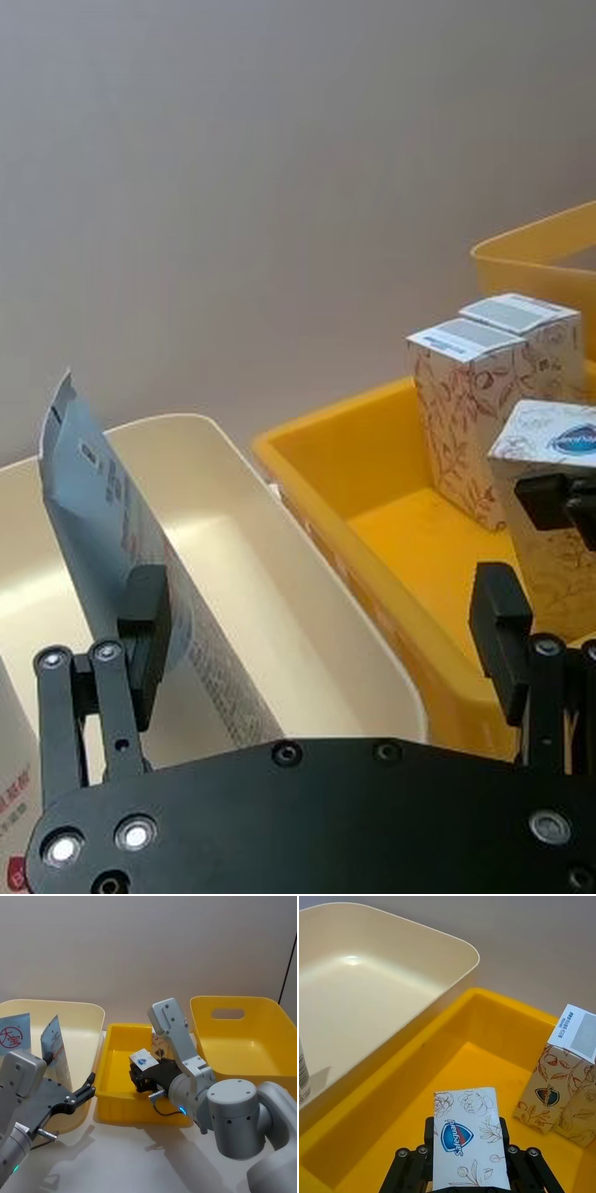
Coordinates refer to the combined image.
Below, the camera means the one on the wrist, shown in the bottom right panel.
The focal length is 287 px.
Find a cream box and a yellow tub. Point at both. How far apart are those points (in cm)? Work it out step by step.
Cream box: at (467, 1153), depth ~ 14.2 cm
Yellow tub: at (455, 1060), depth ~ 32.2 cm
Gap across the image ~ 5.3 cm
Depth gap = 32.2 - 14.2 = 18.0 cm
Straight-line distance = sqrt(gap across the image**2 + depth gap**2) = sqrt(5.3**2 + 18.0**2) = 18.8 cm
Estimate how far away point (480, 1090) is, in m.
0.16
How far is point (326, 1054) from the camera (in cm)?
31.2
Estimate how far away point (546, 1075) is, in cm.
21.9
